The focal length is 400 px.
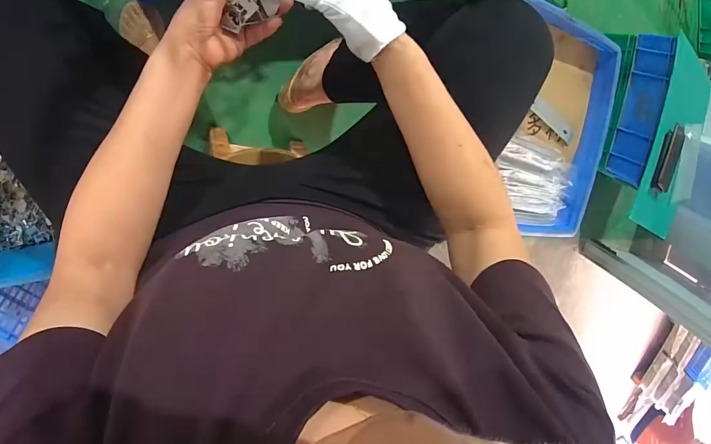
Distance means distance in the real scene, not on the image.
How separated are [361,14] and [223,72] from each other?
502mm

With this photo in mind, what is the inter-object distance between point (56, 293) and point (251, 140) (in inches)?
22.39

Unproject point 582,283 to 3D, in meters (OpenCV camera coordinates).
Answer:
(0.907, 0.251, 1.395)

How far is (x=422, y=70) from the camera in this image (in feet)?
1.118

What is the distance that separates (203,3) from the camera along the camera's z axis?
0.955ft

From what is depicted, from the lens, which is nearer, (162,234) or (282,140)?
(162,234)

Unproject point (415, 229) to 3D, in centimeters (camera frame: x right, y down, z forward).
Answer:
(7.0, 0.9, 46.7)

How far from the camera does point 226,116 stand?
2.394 feet

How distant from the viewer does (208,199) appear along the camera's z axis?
391 mm

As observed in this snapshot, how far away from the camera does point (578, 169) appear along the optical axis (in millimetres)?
739

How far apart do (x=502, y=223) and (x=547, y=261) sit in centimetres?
107.4

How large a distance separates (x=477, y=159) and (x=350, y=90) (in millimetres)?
342

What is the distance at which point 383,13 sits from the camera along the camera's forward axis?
31.9cm

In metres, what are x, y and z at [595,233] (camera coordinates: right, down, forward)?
(0.910, 0.057, 1.316)

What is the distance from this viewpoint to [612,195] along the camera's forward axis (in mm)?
1206

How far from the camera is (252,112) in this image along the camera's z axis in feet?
2.439

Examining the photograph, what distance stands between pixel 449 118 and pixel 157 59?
0.891 feet

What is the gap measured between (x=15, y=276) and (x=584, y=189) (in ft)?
3.579

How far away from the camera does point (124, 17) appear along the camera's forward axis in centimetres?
56.4
